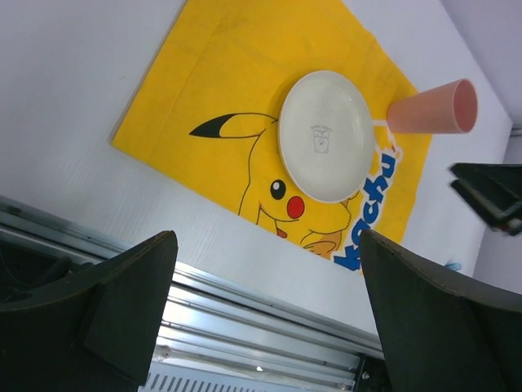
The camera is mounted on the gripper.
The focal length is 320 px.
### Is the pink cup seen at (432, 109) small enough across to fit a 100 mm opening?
yes

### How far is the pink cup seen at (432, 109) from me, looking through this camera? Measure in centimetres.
Around 51.6 cm.

